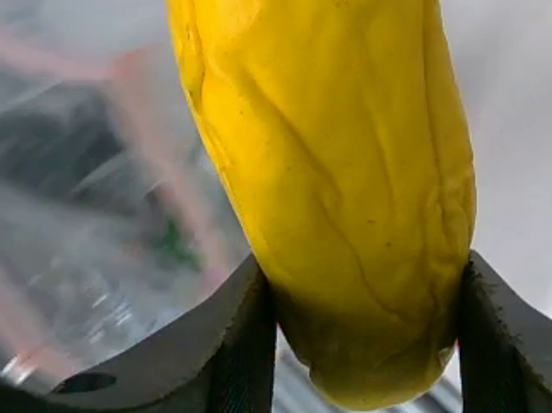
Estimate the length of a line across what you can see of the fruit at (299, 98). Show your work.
True size ≈ 4.6 cm
Opposite edges: (194, 119), (451, 70)
Size in pixels = √((451 - 194)² + (119 - 70)²) = 262 px
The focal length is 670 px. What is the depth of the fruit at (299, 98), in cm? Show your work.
Distance from the camera = focal length × true size / size in pixels = 670 × 4.6 / 262 = 11.8 cm
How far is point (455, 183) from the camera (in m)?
0.126
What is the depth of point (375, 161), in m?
0.114
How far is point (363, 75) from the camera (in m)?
0.108
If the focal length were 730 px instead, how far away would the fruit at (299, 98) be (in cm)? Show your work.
Distance from the camera = focal length × true size / size in pixels = 730 × 4.6 / 262 = 12.8 cm
